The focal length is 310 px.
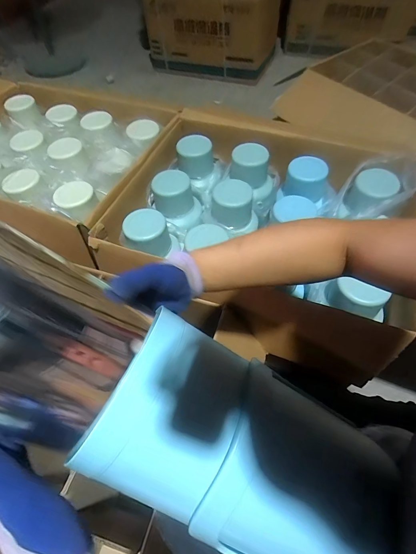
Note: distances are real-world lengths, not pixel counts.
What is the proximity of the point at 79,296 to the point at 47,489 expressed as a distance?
0.499 ft

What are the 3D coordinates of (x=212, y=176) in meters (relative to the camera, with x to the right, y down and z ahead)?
(0.014, -0.309, 0.949)

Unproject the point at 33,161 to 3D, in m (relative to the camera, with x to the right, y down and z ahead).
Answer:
(-0.527, -0.350, 0.938)

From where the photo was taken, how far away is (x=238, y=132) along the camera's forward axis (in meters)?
0.931

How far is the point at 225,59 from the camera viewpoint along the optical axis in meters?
1.942

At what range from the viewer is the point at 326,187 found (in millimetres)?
825

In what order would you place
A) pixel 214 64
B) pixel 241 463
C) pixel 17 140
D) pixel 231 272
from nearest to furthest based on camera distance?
pixel 241 463 < pixel 231 272 < pixel 17 140 < pixel 214 64

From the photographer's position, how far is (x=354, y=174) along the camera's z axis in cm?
83.3

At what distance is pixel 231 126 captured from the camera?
3.037 feet

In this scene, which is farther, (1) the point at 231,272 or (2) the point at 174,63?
(2) the point at 174,63

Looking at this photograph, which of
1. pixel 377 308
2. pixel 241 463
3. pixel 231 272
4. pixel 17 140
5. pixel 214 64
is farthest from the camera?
pixel 214 64

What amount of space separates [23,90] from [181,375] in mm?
1403

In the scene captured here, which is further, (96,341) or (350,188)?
(350,188)

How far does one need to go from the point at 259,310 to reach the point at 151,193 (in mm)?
447

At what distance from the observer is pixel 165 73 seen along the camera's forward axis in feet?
7.335

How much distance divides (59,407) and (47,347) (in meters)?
0.045

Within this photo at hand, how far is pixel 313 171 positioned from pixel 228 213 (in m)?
0.256

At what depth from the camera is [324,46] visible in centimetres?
229.8

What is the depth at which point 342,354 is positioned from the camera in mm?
636

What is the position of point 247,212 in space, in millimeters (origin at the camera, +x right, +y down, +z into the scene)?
(103, -167, 804)

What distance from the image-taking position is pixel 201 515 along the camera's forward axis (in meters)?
0.239

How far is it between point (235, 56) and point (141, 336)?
215.0 cm

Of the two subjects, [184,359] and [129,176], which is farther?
[129,176]
